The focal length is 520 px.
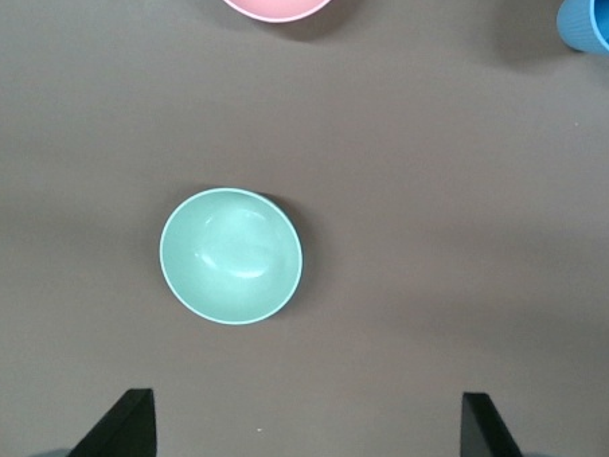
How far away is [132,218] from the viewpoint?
557 mm

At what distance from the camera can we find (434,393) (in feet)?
1.873

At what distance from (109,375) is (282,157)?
0.322 meters

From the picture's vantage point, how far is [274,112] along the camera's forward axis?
0.510 m

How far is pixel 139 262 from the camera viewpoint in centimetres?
57.0

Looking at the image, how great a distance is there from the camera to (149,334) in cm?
59.1

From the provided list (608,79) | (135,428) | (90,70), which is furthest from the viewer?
(90,70)

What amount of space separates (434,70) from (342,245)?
0.642 feet

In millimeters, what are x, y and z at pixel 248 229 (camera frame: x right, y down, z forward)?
(-57, 0, 540)

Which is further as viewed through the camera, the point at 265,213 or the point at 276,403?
the point at 276,403

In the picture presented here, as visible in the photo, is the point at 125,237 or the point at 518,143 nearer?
the point at 518,143

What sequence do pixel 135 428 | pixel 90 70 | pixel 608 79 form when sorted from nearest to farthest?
pixel 135 428
pixel 608 79
pixel 90 70

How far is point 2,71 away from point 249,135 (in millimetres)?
251

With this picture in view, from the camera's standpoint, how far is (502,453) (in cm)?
11.3

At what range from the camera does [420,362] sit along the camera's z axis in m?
0.563

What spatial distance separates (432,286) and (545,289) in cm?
11.8

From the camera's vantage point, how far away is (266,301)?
0.524m

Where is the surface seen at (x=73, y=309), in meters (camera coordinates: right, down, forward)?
(-0.252, 0.089, 0.593)

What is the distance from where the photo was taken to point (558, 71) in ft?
1.535

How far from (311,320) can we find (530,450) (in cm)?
29.4

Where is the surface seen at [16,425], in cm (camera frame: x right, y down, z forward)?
(-33.7, 23.1, 64.3)

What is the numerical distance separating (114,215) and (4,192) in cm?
11.7

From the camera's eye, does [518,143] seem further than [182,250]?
No
